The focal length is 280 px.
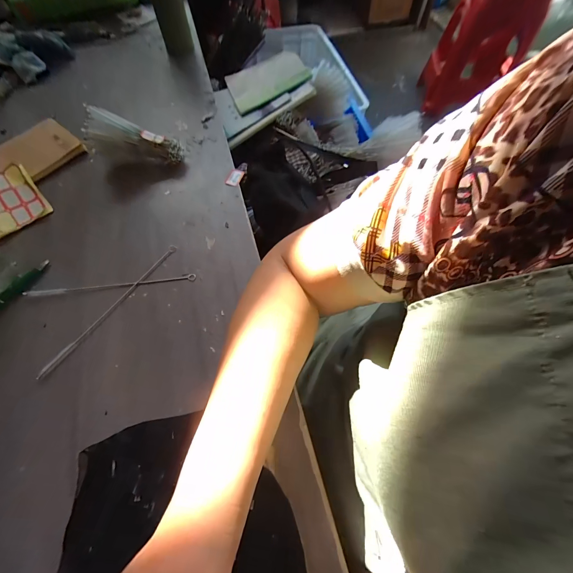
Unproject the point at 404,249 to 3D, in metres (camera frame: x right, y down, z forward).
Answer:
(0.077, -0.024, 0.188)

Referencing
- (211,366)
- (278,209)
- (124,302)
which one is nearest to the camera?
(211,366)

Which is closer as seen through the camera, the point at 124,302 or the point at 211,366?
the point at 211,366

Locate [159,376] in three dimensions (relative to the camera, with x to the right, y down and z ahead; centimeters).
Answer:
(-15.6, 11.1, 33.8)

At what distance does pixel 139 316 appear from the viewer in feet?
1.22

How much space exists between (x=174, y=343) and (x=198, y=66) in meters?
0.63

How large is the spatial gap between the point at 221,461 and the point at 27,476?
287 millimetres

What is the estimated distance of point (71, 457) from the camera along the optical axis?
0.30 m

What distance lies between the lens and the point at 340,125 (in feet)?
2.52

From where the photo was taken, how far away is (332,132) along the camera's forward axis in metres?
0.75

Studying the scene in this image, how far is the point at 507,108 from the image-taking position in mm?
145

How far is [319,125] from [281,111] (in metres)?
0.12

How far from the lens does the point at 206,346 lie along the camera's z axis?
0.36m

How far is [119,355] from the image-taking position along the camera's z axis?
34.8 cm

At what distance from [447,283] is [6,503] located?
476 millimetres

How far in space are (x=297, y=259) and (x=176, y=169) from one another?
13.85 inches

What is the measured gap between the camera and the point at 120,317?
0.37 metres

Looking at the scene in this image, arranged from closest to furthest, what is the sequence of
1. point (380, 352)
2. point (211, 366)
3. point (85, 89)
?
point (380, 352)
point (211, 366)
point (85, 89)

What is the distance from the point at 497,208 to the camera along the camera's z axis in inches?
5.69

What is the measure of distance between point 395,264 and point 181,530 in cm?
20.8

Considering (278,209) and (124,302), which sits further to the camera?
(278,209)

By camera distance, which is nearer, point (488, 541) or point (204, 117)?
point (488, 541)

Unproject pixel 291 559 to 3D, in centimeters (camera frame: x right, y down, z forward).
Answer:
(0.5, 26.5, 26.5)
